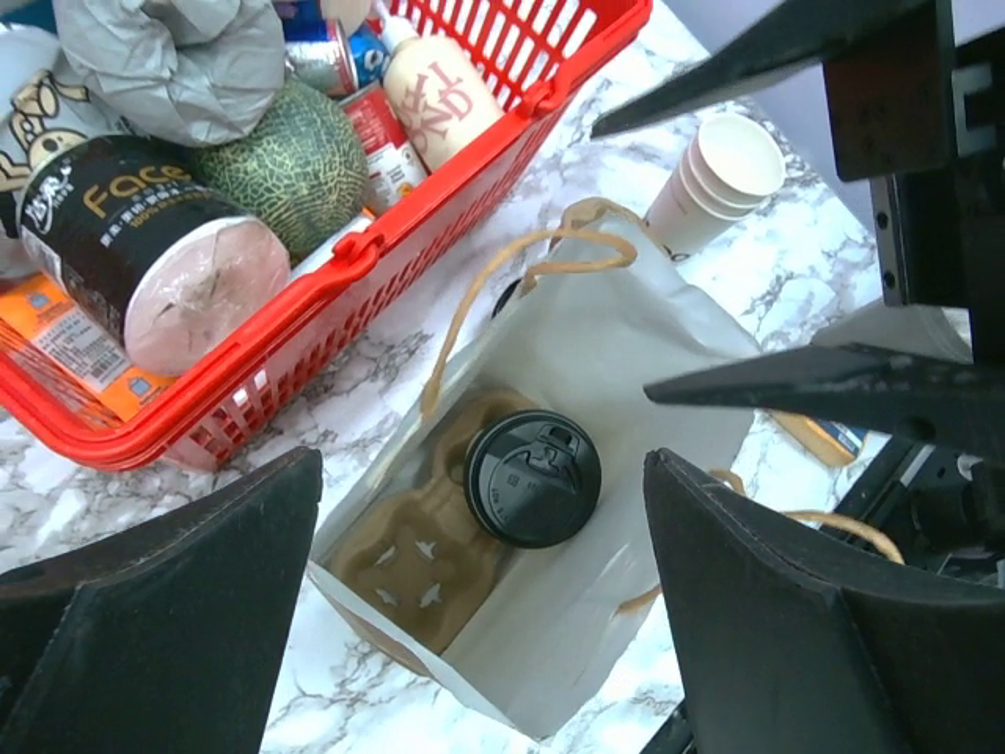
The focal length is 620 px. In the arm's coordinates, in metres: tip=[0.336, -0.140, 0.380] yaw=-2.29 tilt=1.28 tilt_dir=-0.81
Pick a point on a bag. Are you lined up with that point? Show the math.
Bag: pixel (577, 341)
Spot straight below the gripper: (368, 583)
Gap right in the image ~ 0.111 m
Gap up in the image ~ 0.141 m
Image right, in the arm's axes = (cos(yaw), sin(yaw)) = (cos(-2.29), sin(-2.29)) = (-0.659, -0.752)
Image up, in the arm's axes = (-sin(yaw), cos(yaw)) = (0.752, -0.659)
Move = gap right * image right + gap up * image up = 0.111 * (-0.659, -0.752) + 0.141 * (0.752, -0.659) = (0.033, -0.176) m
New position = tip + move = (0.336, -0.140) + (0.033, -0.176) = (0.369, -0.316) m
Length of the move = sqrt(0.033**2 + (-0.176)**2) = 0.179 m
Lined up (within 0.02 m)? 0.179 >= 0.02, so no
